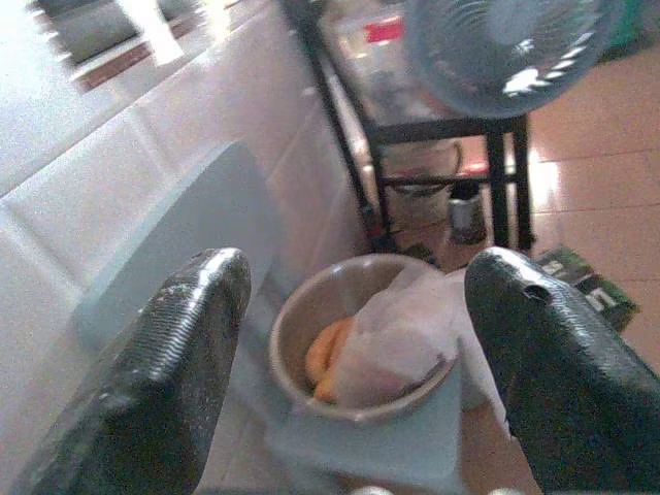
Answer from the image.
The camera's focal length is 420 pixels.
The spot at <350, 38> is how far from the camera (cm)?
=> approximately 83.8 centimeters
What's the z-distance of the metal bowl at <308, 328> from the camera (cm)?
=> approximately 69.5 centimeters
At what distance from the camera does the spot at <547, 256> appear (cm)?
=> approximately 84.6 centimeters
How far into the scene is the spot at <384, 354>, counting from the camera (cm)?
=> approximately 54.2 centimeters
